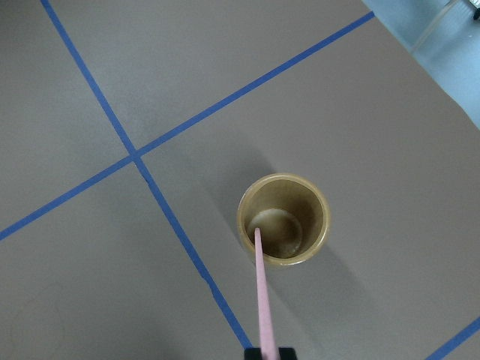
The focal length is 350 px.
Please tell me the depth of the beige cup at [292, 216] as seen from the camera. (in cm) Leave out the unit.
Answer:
41.1
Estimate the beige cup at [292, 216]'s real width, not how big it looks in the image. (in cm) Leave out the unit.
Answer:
8.1
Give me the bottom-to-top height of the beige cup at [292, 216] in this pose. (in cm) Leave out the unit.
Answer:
13.4
